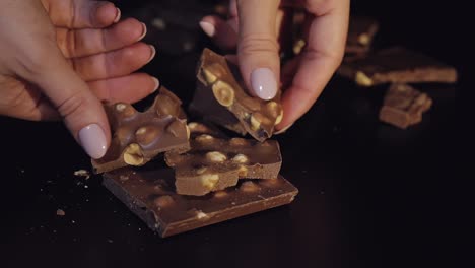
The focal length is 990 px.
how far away is the chocolate bar segment at x=192, y=209 from the camera in this shot -> 40.0 centimetres
what length is the chocolate bar segment at x=192, y=209 -> 7.8 centimetres
